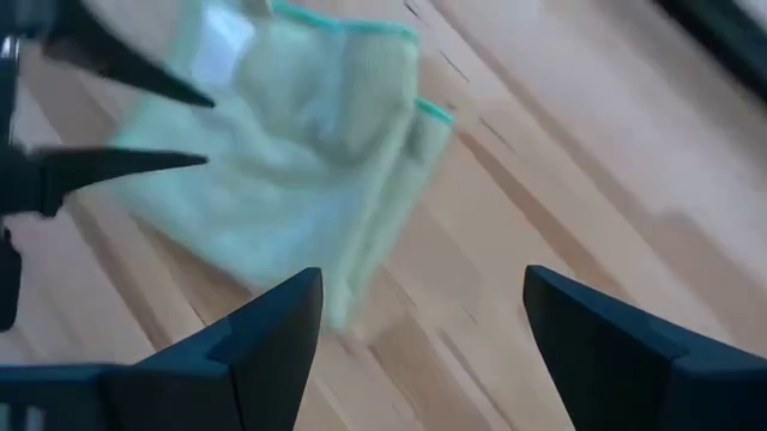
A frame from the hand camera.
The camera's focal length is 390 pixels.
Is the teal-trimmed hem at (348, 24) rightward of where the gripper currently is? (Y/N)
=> N
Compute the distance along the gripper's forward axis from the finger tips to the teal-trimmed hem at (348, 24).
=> around 197 millimetres
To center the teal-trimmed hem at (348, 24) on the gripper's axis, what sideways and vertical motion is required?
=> left 38 millimetres, up 86 millimetres
